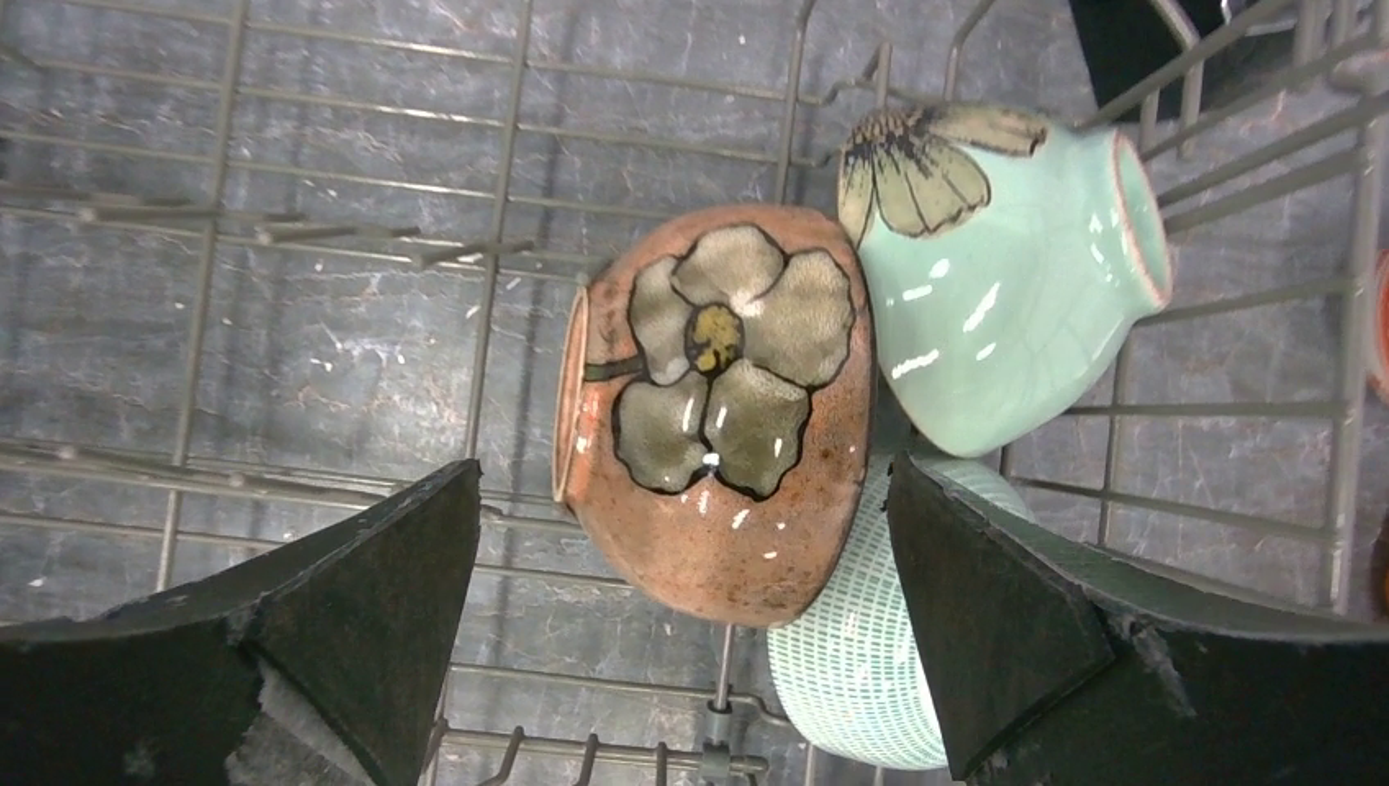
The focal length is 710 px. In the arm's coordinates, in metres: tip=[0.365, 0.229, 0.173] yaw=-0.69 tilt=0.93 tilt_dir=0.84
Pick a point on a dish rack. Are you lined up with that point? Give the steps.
Dish rack: at (156, 203)
Where the gripper would land, going straight down: (681, 471)
Gap right in the image ~ -0.220 m
Gap up in the image ~ 0.106 m
Image right, in the arm's axes = (cos(yaw), sin(yaw)) = (cos(-0.69), sin(-0.69)) = (0.771, -0.637)
Image up, in the arm's axes = (-sin(yaw), cos(yaw)) = (0.637, 0.771)
Move = gap right * image right + gap up * image up = -0.220 * (0.771, -0.637) + 0.106 * (0.637, 0.771) = (-0.102, 0.222) m
Goal = tip + move = (0.365, 0.229) + (-0.102, 0.222) = (0.263, 0.451) m
Distance to move = sqrt((-0.102)**2 + 0.222**2) = 0.244 m
Lined up (within 0.02 m)? 0.244 >= 0.02, so no
